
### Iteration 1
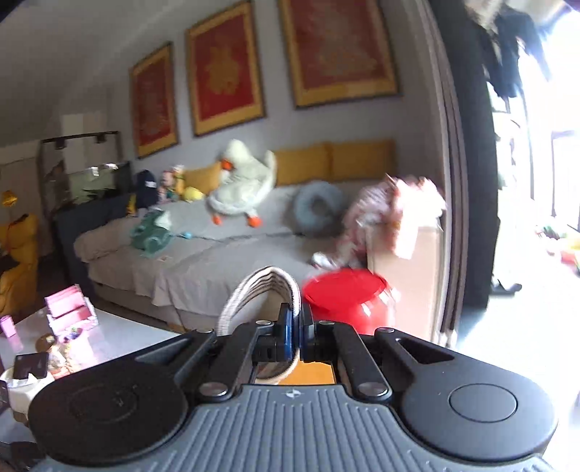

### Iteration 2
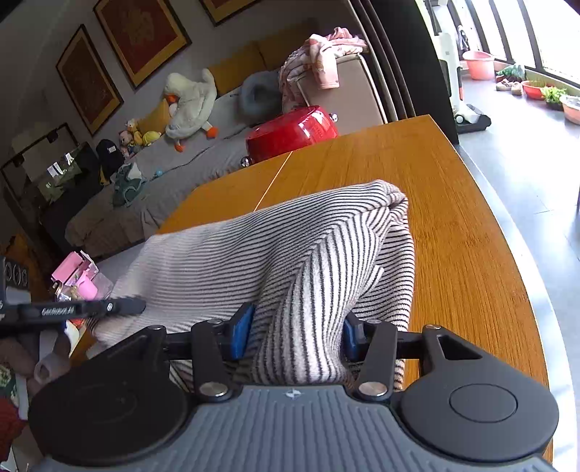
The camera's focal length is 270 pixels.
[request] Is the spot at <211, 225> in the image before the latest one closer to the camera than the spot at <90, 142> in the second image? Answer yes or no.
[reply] yes
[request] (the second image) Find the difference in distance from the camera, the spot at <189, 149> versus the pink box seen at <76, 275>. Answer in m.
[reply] 0.98 metres
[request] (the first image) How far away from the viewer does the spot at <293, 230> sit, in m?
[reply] 1.59 metres
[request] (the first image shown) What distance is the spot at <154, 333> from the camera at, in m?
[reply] 0.81 metres
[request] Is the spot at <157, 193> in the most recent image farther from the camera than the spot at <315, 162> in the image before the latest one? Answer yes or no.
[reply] no
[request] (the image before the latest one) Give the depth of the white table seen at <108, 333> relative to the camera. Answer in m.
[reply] 0.82 metres
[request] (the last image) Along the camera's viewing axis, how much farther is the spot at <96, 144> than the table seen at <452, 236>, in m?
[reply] 2.00 metres
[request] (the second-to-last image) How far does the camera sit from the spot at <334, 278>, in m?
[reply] 0.74 metres
